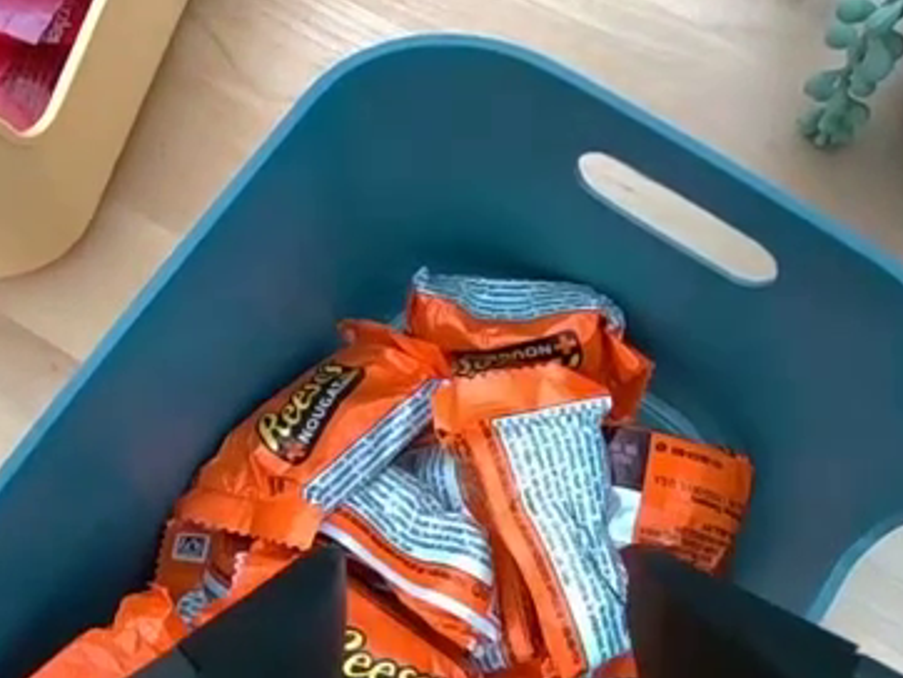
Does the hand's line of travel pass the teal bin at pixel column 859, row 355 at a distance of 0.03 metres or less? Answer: Nope
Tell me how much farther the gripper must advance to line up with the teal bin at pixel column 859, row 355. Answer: About 2.3 inches, forward only.
